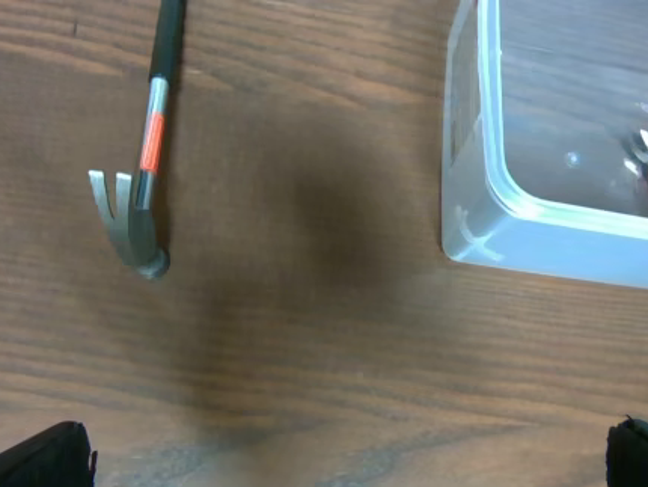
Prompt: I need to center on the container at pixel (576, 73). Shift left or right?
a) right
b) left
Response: a) right

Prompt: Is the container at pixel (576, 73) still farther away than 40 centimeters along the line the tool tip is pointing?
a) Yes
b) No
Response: b) No

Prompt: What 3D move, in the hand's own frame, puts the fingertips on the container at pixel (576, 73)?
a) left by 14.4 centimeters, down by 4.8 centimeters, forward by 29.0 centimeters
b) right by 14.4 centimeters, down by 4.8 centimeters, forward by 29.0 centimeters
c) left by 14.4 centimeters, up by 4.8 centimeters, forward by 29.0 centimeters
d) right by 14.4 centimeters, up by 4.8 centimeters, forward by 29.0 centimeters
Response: d) right by 14.4 centimeters, up by 4.8 centimeters, forward by 29.0 centimeters

